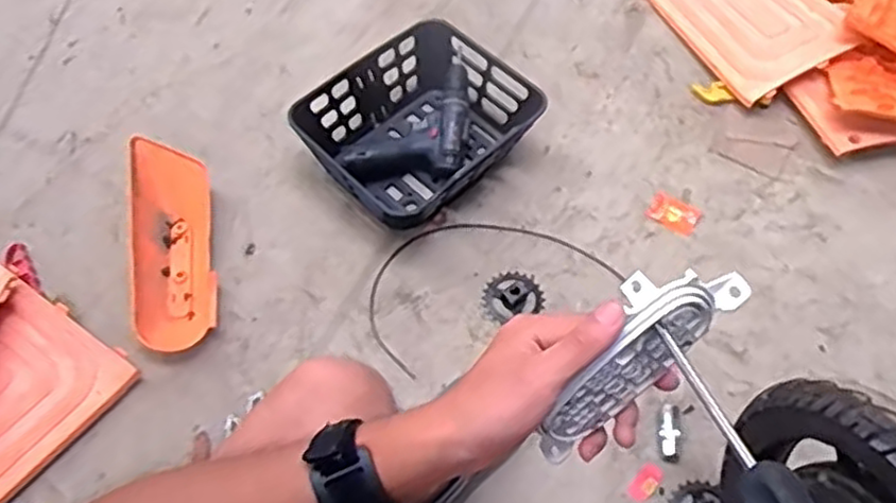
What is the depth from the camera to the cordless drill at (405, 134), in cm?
115.0
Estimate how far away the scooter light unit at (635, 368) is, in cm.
41.1
